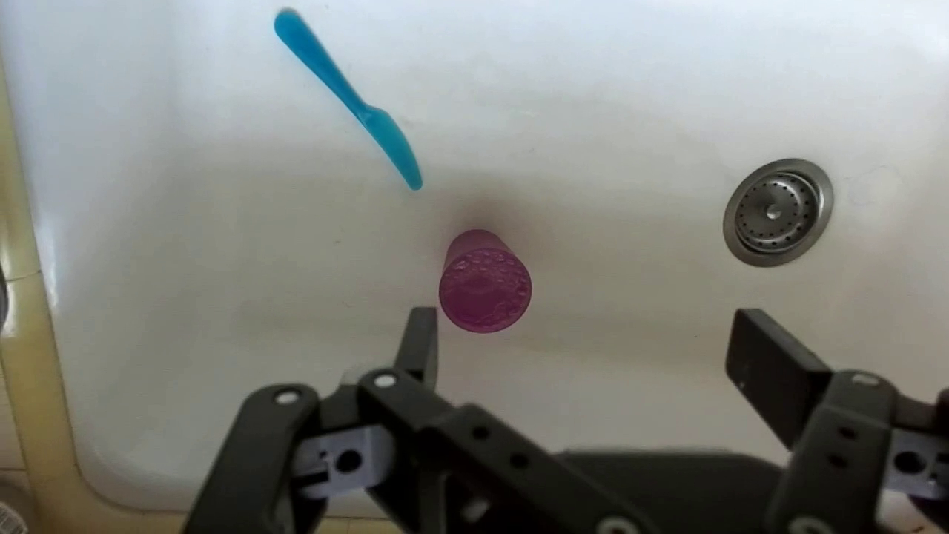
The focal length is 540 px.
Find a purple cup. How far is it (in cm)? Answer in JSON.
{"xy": [485, 279], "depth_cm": 44.0}
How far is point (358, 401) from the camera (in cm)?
11.2
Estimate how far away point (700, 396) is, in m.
0.596
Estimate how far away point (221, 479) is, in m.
0.087
